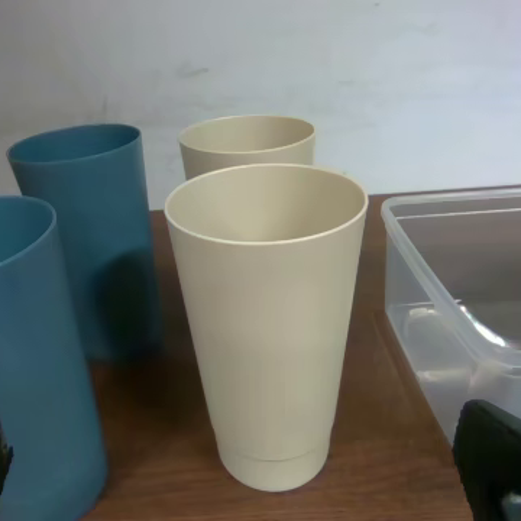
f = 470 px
Question: If we only count the gripper's forward direction, how far is the blue cup at pixel (78,164) from the fingertips? Reply in plain English.
Answer: Approximately 20.8 cm.

Question: Is my end effector aligned on the blue cup at pixel (78,164) inside 4.1 cm? Write 1 for yes and 0 for no.
Answer: 0

